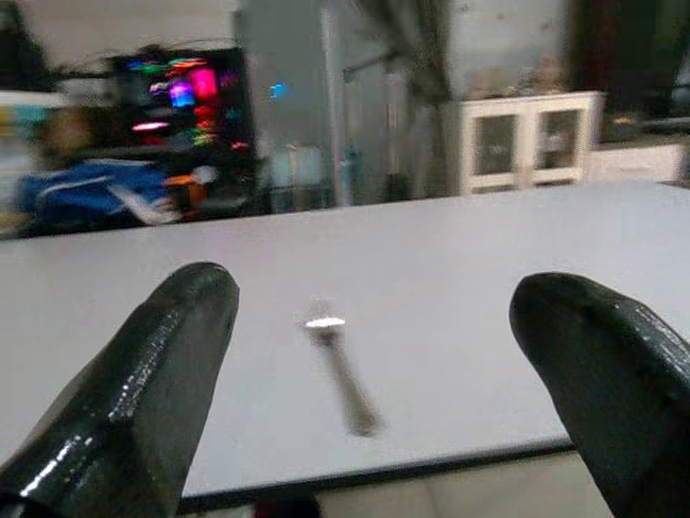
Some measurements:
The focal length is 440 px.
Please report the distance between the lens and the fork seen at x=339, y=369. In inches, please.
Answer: 13.9 inches.
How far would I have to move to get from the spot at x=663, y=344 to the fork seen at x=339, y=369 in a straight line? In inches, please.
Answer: Roughly 11.9 inches in a straight line.
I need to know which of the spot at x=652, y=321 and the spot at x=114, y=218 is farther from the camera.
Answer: My answer is the spot at x=114, y=218.
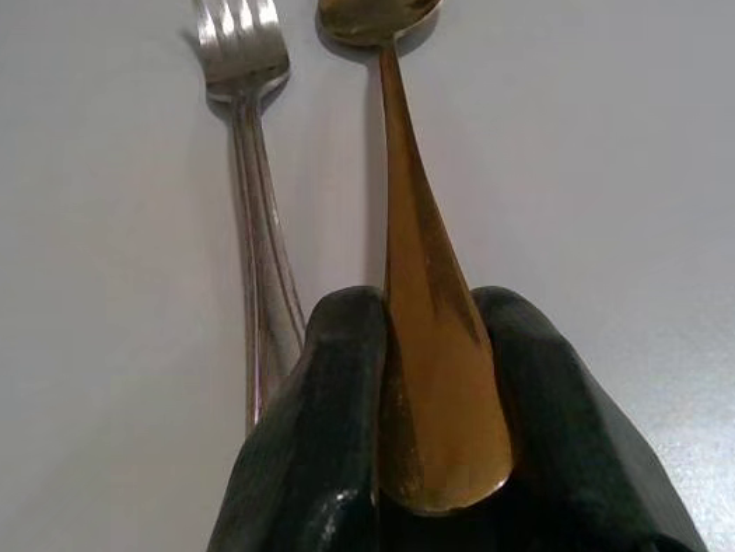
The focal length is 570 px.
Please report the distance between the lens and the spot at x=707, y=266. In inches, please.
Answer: 4.1 inches.
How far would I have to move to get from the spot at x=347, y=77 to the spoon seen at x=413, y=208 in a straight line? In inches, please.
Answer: Roughly 2.4 inches in a straight line.
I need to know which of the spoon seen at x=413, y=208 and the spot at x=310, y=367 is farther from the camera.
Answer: My answer is the spoon seen at x=413, y=208.
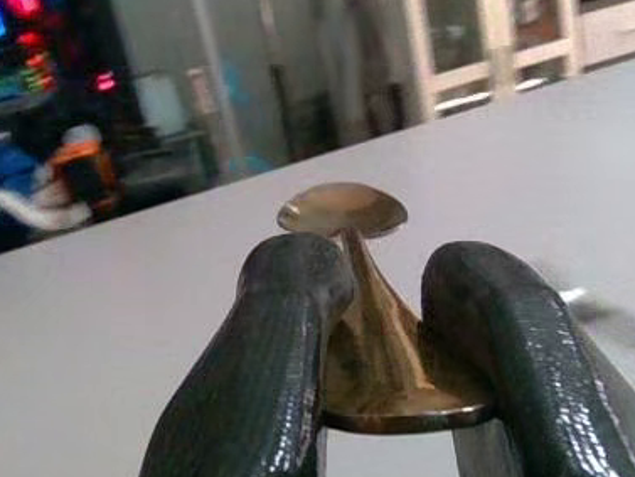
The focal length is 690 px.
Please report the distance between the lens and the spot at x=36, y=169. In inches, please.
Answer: 39.3 inches.
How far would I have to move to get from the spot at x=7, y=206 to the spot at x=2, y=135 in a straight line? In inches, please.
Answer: Roughly 5.0 inches in a straight line.
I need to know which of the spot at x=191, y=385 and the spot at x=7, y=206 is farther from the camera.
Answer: My answer is the spot at x=7, y=206.
